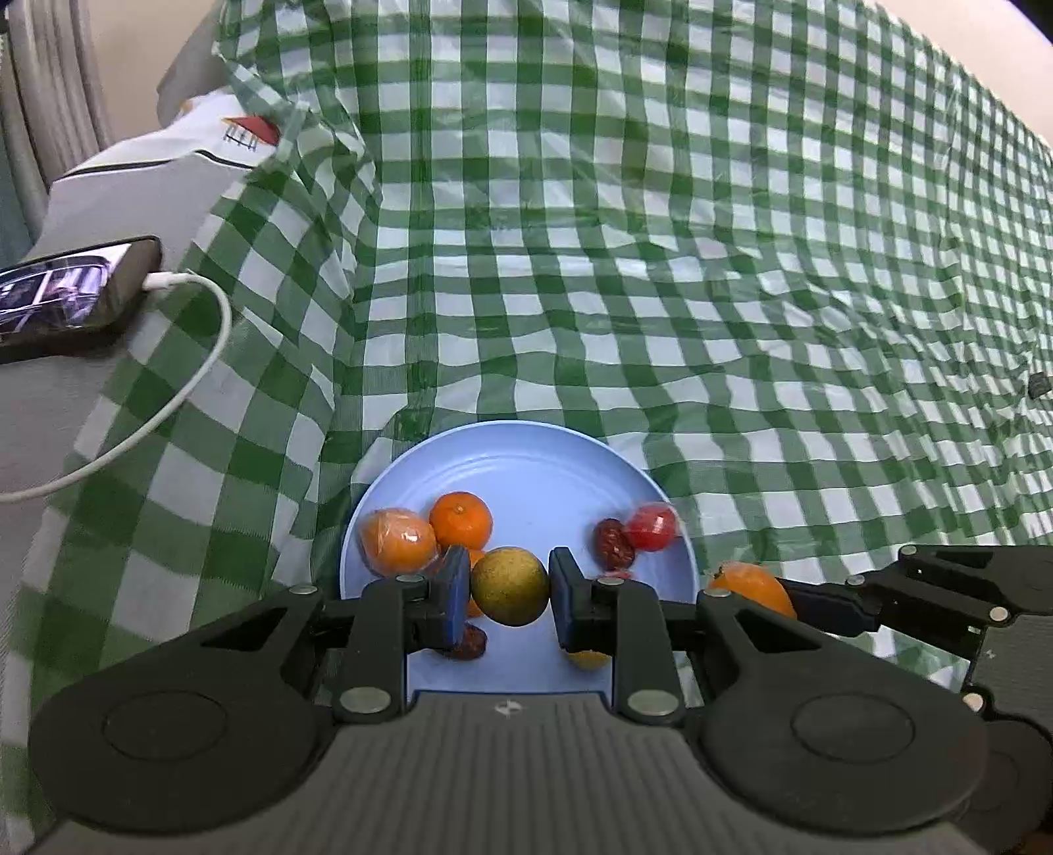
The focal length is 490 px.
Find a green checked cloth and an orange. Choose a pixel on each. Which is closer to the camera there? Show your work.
Green checked cloth: pixel (744, 244), depth ≈ 53.0 cm
Orange: pixel (462, 521), depth ≈ 27.0 cm
Depths: 27.0 < 53.0
Closer: orange
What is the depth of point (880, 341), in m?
0.47
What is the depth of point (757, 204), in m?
0.52
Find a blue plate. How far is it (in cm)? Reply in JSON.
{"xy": [550, 482], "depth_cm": 31.4}
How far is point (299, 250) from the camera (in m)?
0.32
